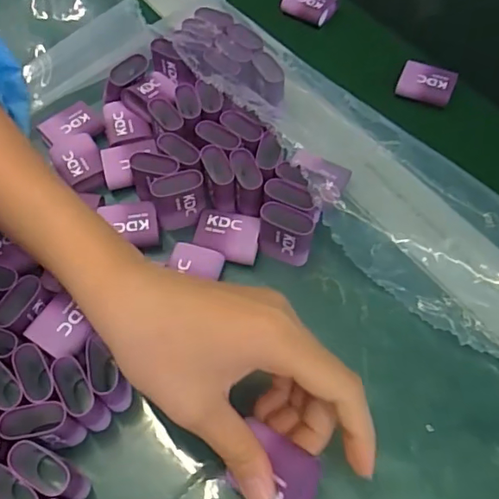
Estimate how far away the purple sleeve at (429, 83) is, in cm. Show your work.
Edge pixels: (399, 76), (453, 92)
True span ~ 4.5 cm
Span in pixels = sqrt((453 - 399)**2 + (92 - 76)**2) = 56 px
Focal length ~ 520 px
Distance = focal length * true span / span in pixels = 520 * 4.5 / 56 = 41.8 cm
